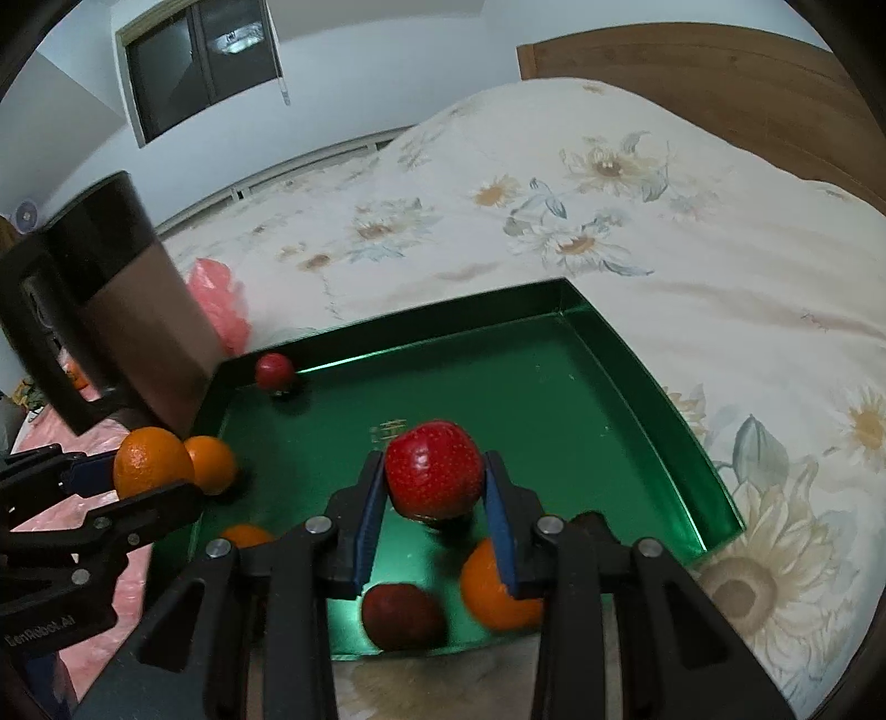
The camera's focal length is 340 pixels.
### i need the depth for the red strawberry
Reply in plain English.
The distance from the camera to the red strawberry is 0.100 m.

### 0.08 m of clearance, enough for the red strawberry?
Yes.

### Give the depth of the flowered bedspread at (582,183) relative to the camera. Reply in plain English.
Relative to the camera, the flowered bedspread sits at a depth of 0.403 m.

